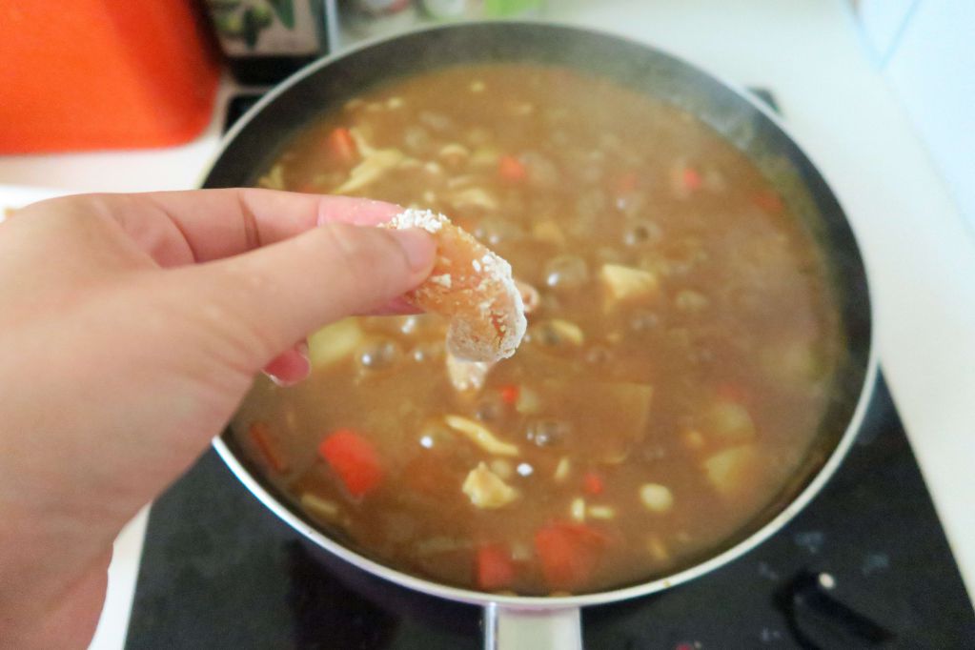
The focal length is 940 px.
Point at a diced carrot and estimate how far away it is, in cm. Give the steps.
Position in the image: (568, 553)
Edge pixels: (542, 571), (599, 532)
Apparent span = √((599 − 542)² + (571 − 532)²) = 69 px
Real span ≈ 2.7 cm
Distance from the camera = focal length × real span / apparent span = 940 × 2.7 / 69 = 36.8 cm
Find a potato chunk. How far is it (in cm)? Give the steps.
Position in the image: (627, 284)
Edge pixels: (599, 278), (660, 288)
Apparent span = √((660 − 599)² + (288 − 278)²) = 62 px
Real span ≈ 2.7 cm
Distance from the camera = focal length × real span / apparent span = 940 × 2.7 / 62 = 40.9 cm
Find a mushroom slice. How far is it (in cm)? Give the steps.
Position in the image: (480, 436)
Edge pixels: (444, 416), (516, 456)
Apparent span = √((516 − 444)² + (456 − 416)²) = 82 px
Real span ≈ 3.4 cm
Distance from the camera = focal length × real span / apparent span = 940 × 3.4 / 82 = 39.0 cm
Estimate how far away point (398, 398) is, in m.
0.398
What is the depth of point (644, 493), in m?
0.379
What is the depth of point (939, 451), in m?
0.406
